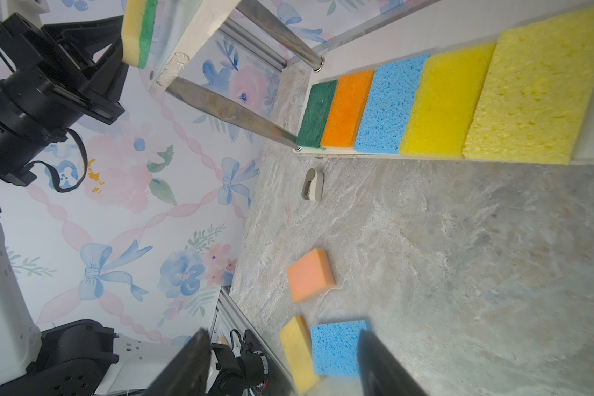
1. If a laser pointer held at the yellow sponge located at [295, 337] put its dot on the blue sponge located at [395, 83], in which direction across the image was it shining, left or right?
right
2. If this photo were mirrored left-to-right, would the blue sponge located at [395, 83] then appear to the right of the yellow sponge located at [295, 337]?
no
